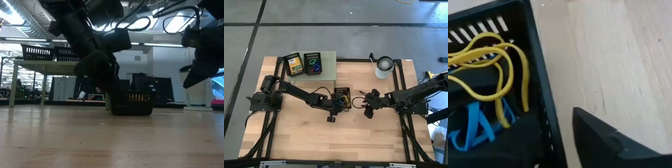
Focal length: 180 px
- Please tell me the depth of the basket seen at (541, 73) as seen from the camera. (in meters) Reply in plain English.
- Approximately 0.096 m.
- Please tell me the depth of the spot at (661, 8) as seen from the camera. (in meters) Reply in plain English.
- Approximately 0.162 m.
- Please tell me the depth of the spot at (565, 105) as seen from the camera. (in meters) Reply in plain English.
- Approximately 0.145 m.
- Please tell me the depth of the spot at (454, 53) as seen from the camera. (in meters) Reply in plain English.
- Approximately 0.122 m.
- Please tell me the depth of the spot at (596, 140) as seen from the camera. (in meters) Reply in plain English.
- Approximately 0.074 m.
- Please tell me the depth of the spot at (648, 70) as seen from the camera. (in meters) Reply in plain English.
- Approximately 0.148 m.
